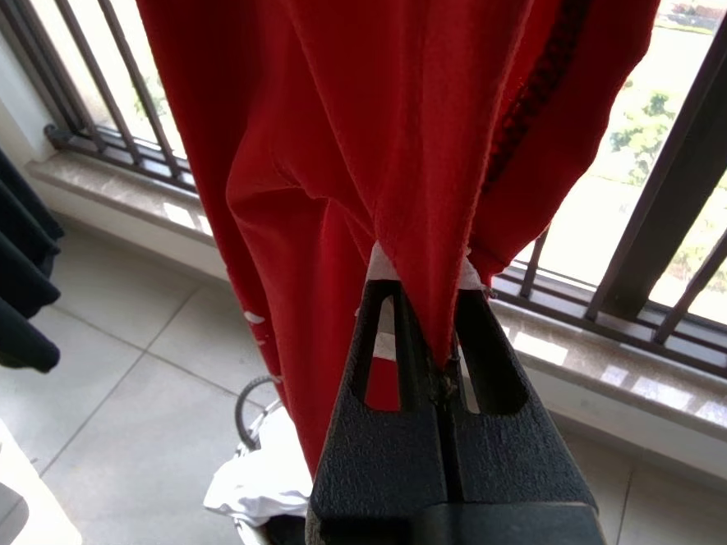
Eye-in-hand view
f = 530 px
Question: Is point [79, 286] or is point [138, 37] the farther one from the camera?
Answer: Point [79, 286]

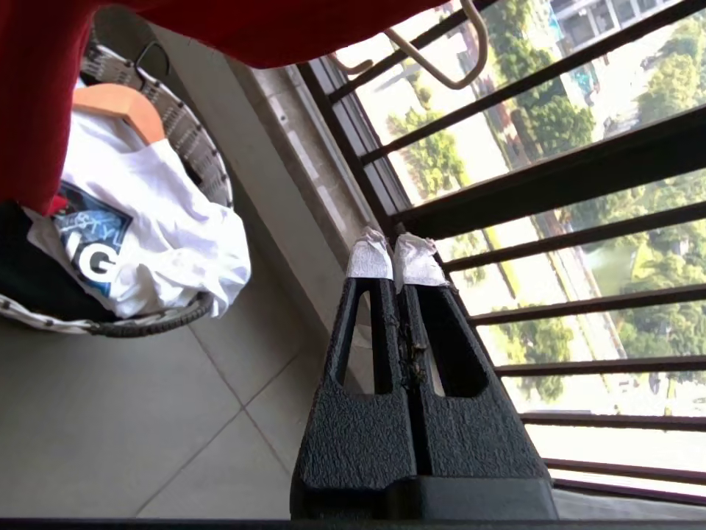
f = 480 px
Question: Is point [87, 155] or is point [345, 216] the farther one from the camera?
Answer: Point [345, 216]

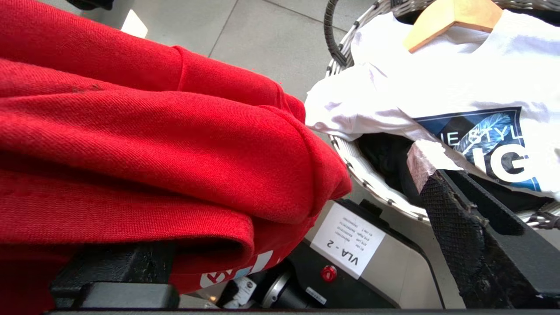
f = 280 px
Question: Is point [350, 240] or is point [288, 42] the farther one from the camera?
Answer: Point [288, 42]

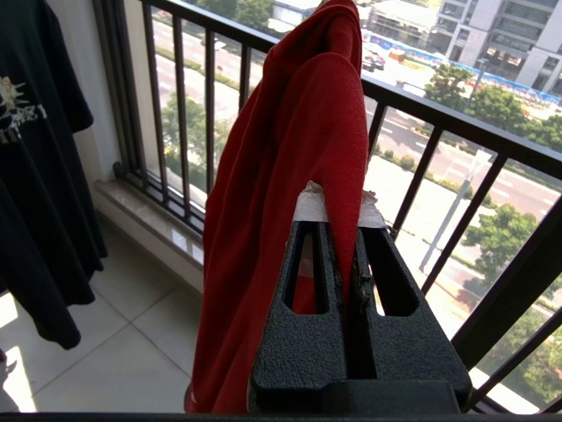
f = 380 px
Question: Is point [491, 261] or is point [28, 97] the farther one from the camera?
Answer: Point [491, 261]

